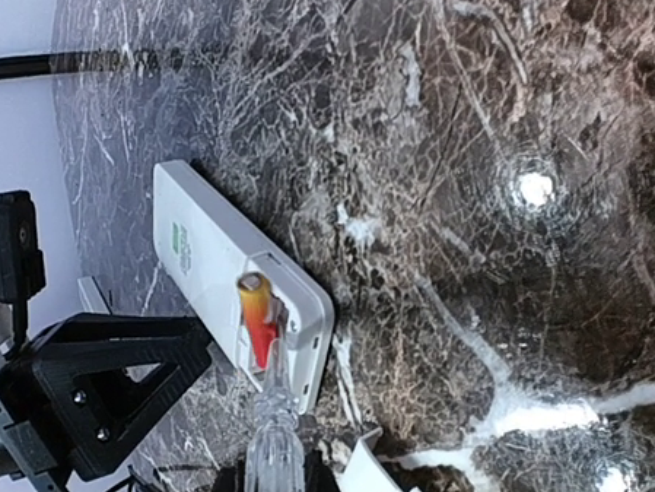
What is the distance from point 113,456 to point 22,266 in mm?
101

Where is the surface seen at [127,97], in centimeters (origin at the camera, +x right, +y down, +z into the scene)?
(-14.2, -10.7, 32.8)

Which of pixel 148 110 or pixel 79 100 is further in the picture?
pixel 79 100

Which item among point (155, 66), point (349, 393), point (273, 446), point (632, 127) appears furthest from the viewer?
point (155, 66)

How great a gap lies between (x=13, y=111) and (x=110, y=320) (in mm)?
717

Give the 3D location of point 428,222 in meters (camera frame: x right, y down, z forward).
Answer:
(0.025, -0.006, 0.123)

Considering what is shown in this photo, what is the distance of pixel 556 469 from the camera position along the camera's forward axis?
9.9cm

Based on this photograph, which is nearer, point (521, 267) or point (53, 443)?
point (521, 267)

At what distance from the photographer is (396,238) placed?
0.133m

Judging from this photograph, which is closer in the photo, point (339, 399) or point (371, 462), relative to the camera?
point (371, 462)

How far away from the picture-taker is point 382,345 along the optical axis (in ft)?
0.474

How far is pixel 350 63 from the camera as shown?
134mm

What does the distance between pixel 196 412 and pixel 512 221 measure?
271mm

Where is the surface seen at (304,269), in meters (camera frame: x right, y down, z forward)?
(-0.008, 0.008, 0.173)

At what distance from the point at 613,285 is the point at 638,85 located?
3.7cm

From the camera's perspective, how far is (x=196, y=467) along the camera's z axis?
0.343 metres

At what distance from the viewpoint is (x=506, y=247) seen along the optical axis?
0.343ft

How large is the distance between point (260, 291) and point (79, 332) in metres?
0.134

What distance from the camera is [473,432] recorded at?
0.392ft

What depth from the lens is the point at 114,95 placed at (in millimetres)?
361

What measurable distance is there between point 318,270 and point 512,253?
0.076 metres

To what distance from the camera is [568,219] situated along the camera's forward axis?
0.091 metres

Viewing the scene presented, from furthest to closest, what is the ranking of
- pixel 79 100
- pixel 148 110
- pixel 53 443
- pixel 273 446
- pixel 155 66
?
pixel 79 100, pixel 148 110, pixel 155 66, pixel 53 443, pixel 273 446
